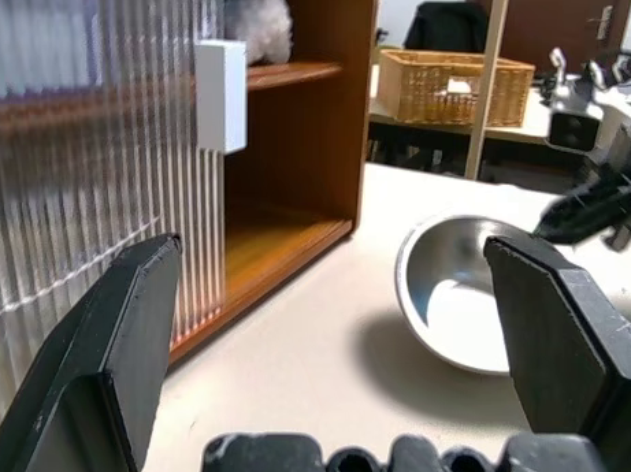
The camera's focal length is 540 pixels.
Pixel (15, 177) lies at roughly 21.4 cm from the camera.
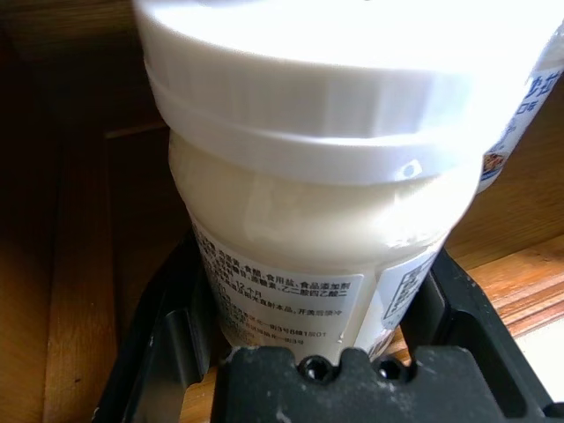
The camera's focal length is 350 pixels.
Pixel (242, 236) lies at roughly 5.6 cm from the camera.
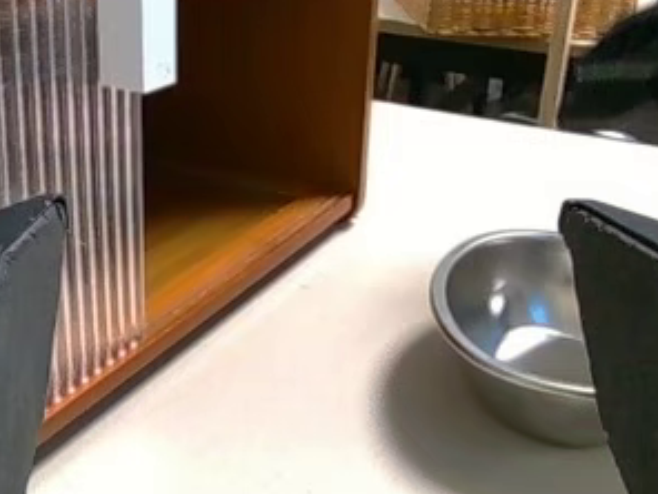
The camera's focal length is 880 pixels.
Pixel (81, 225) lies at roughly 31.7 cm from the camera.
